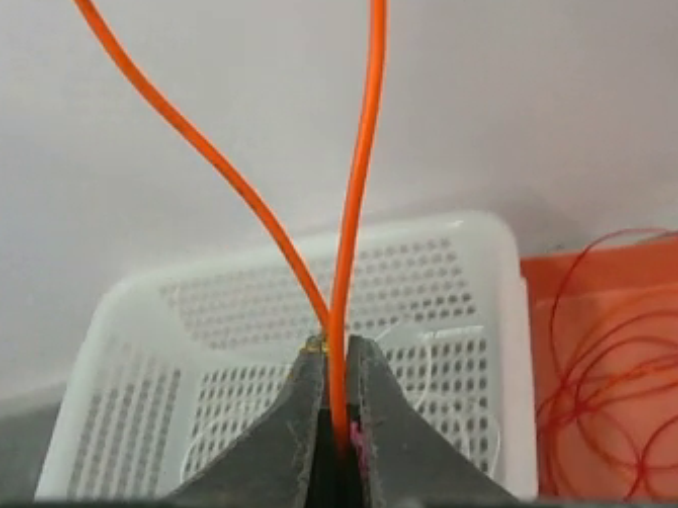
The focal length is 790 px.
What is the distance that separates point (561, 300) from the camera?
59.5cm

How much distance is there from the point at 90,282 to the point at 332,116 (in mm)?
273

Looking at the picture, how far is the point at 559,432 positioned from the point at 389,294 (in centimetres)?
16.1

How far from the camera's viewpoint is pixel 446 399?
0.585 m

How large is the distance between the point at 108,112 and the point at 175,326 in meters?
0.222

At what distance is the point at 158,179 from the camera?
0.572 meters

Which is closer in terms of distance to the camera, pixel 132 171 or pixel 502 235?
pixel 502 235

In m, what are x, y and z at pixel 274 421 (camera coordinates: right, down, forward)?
(-0.008, 0.021, 0.101)

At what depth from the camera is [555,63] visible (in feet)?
1.631

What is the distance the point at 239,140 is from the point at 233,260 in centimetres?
11.5

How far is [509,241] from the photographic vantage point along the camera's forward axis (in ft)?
1.718

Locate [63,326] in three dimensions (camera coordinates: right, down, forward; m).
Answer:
(-0.248, 0.066, 0.719)

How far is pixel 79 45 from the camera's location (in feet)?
1.563

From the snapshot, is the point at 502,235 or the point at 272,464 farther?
the point at 502,235

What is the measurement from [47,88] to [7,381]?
39.8cm

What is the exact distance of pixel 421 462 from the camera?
88 millimetres

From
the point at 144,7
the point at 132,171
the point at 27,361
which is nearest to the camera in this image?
the point at 144,7

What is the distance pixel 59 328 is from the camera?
2.359ft

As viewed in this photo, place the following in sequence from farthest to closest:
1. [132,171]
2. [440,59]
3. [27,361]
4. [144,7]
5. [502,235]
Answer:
[27,361] → [132,171] → [502,235] → [440,59] → [144,7]

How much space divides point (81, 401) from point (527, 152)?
0.380 meters

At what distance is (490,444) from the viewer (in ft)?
1.815

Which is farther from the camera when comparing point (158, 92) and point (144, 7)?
point (158, 92)

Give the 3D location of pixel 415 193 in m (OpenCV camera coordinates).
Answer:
(0.058, -0.045, 0.591)
